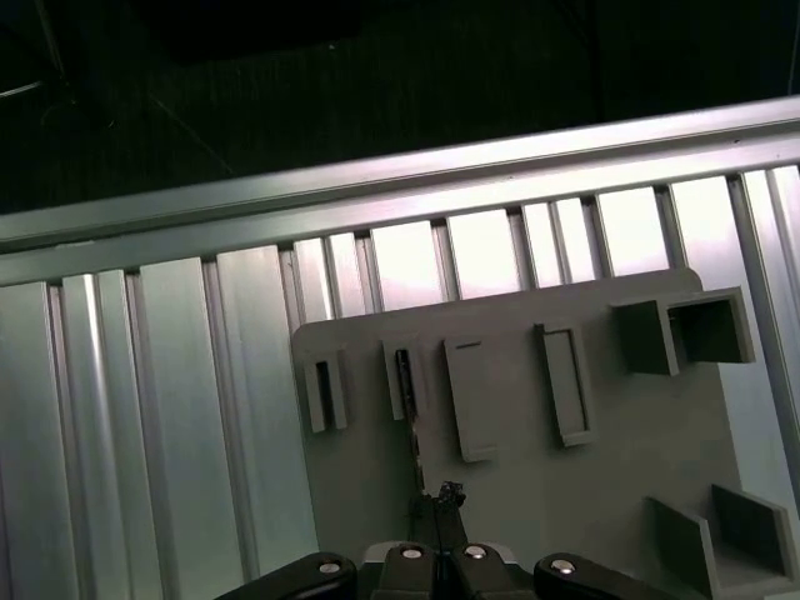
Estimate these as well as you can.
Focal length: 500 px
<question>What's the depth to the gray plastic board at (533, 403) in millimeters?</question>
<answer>241</answer>
